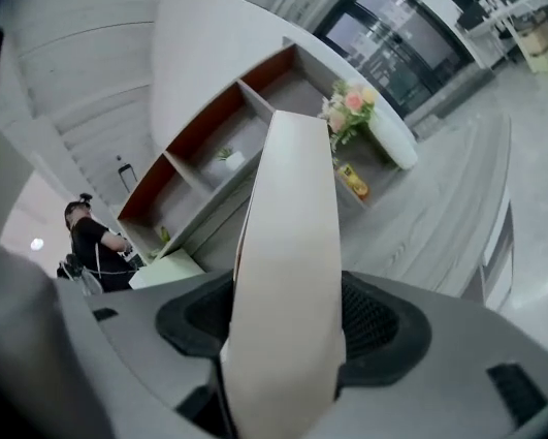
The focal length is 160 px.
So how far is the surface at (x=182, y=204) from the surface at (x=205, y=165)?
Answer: Around 171 mm
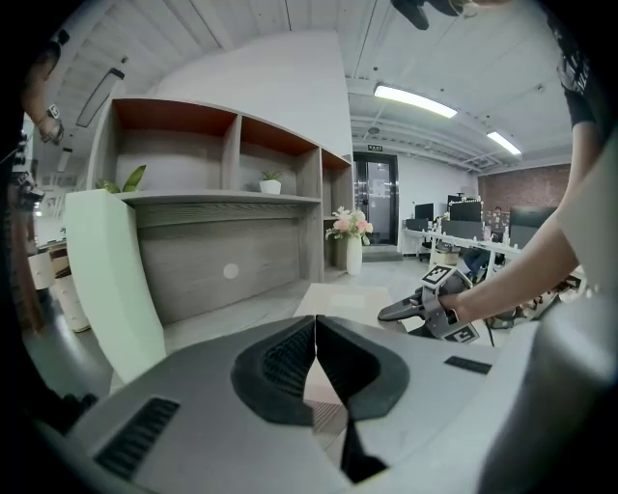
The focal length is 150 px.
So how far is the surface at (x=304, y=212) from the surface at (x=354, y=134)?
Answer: Around 3107 mm
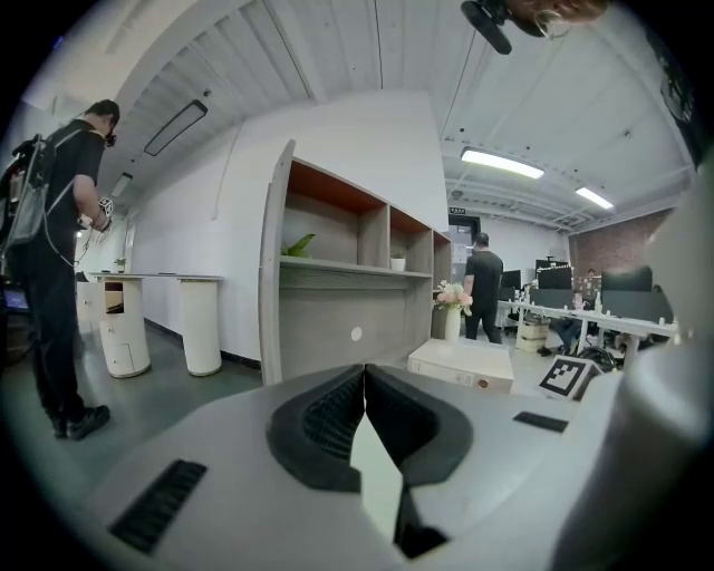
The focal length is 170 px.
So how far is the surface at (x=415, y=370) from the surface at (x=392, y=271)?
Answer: Around 337 mm
